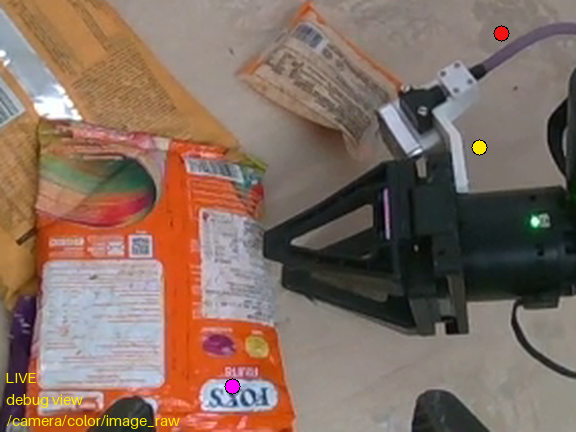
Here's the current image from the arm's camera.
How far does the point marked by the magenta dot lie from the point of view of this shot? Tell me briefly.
Close to 40 cm.
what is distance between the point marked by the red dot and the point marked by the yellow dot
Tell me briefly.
Somewhere around 11 cm.
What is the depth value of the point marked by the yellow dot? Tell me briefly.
Estimated at 55 cm.
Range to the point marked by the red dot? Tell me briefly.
I'd say 60 cm.
